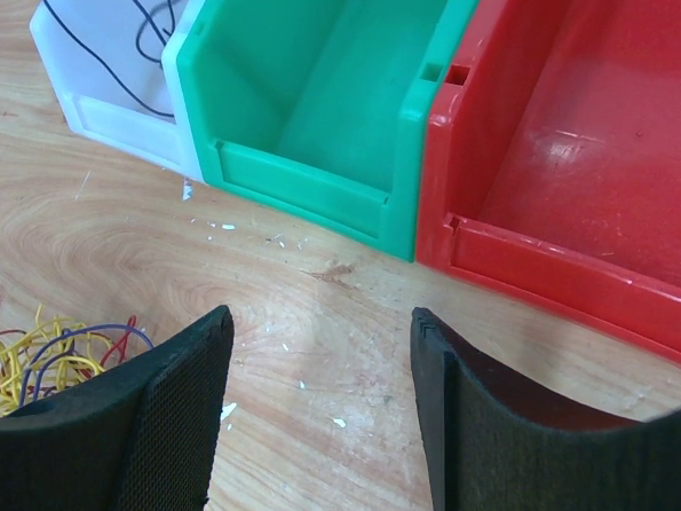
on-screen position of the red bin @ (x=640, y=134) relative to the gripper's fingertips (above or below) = above
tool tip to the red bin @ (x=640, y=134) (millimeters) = 162
